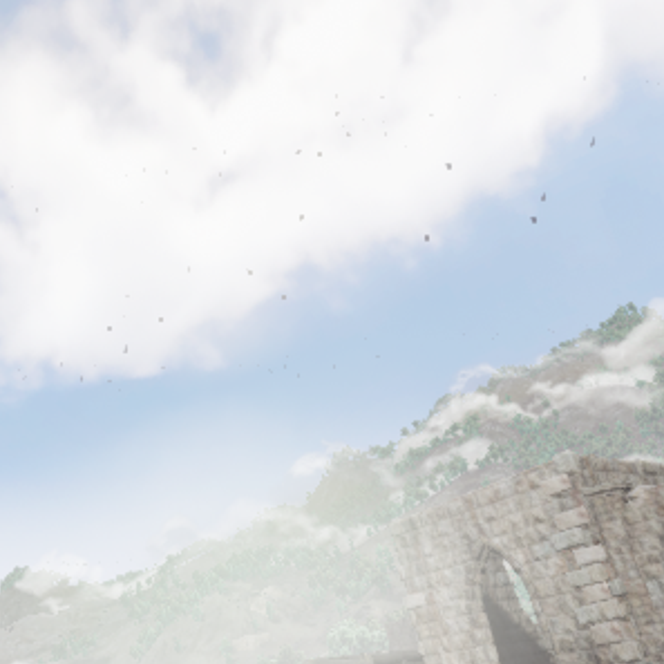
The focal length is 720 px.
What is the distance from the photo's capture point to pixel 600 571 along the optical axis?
1663 centimetres

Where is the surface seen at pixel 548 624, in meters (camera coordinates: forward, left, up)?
(17.29, -4.93, -7.06)

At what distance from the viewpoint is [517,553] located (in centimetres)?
1824

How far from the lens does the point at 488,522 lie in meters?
19.0

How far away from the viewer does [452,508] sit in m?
19.9

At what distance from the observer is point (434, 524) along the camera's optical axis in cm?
2022

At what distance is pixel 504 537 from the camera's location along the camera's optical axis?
732 inches

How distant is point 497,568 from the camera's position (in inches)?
905

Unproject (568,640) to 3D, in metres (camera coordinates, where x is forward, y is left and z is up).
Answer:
(16.89, -5.26, -7.24)

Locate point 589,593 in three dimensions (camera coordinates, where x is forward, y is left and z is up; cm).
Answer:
(1673, -560, -606)

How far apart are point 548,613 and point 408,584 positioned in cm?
433

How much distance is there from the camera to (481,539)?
1897 centimetres

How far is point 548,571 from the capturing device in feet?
57.6

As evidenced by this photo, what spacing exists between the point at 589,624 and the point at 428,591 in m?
4.57
